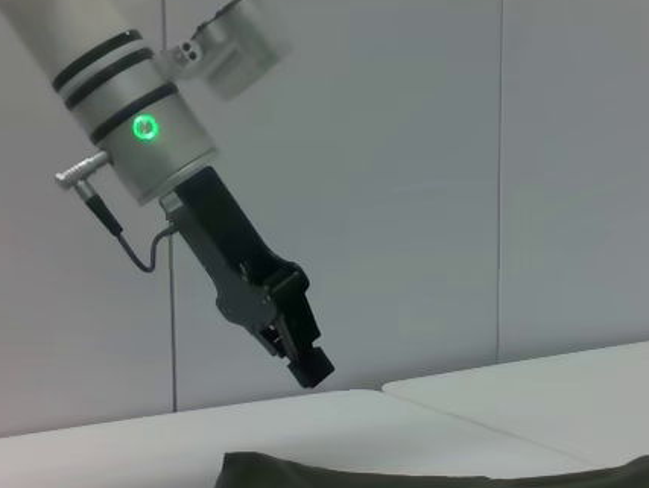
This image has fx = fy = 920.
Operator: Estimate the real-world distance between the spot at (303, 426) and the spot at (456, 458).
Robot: About 15.6cm.
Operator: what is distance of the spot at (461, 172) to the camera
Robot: It's 101.4cm away.
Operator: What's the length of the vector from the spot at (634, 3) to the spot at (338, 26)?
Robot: Around 42.2cm, point to point.
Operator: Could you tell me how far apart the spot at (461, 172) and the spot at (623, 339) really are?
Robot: The distance is about 33.7cm.
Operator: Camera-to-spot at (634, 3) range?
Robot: Its depth is about 111.9cm.
